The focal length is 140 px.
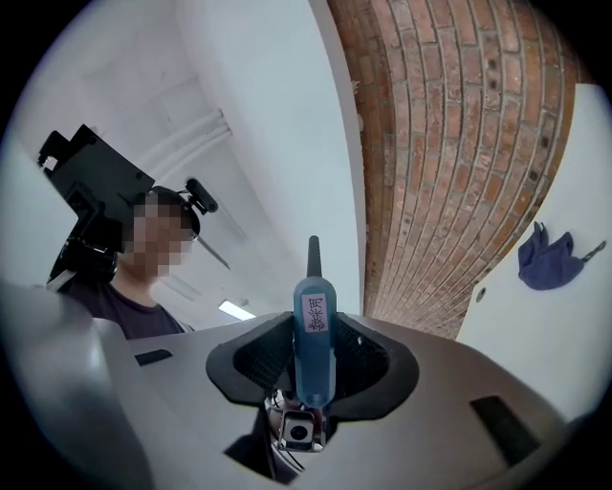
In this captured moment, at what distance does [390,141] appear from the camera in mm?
451

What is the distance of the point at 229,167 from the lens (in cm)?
154.7

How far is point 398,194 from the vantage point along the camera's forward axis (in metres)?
0.588

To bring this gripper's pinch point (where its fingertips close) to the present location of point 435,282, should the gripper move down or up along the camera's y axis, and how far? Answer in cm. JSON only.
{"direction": "down", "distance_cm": 18.3}

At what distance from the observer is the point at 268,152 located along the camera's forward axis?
3.004 ft

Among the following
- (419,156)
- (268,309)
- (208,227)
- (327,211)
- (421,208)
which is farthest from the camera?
(268,309)

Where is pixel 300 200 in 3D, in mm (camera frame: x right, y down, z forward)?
(-89, -326, 1052)

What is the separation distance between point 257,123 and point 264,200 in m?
1.104

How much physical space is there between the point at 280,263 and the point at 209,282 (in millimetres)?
1363

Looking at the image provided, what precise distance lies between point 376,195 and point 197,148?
61.60 inches

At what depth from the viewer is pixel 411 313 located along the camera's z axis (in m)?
1.123

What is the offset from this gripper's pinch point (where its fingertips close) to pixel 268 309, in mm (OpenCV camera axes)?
(-1094, 1576, 3208)

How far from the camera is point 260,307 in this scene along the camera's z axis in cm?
311.0

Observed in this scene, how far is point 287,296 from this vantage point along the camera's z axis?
3.528m

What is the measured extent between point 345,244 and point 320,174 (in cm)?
49.9

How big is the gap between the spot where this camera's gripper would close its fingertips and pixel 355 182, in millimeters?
622

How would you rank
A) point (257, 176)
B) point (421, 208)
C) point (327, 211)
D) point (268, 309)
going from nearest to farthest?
1. point (421, 208)
2. point (327, 211)
3. point (257, 176)
4. point (268, 309)

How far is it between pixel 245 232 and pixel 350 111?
82.43 inches

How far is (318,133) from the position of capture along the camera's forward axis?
51.8cm

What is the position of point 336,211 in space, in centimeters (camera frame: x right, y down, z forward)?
(13.6, -18.5, 81.7)

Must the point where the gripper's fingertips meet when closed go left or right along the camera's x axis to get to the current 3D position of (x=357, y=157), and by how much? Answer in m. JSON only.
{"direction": "right", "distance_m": 0.192}

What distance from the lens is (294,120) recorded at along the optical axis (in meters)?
0.547

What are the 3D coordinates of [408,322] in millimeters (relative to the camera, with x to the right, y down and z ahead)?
(1039, 855, 1277)

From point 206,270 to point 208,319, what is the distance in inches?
45.88

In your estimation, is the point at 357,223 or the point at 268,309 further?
the point at 268,309

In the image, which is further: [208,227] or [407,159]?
[208,227]

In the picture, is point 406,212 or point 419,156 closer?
point 419,156
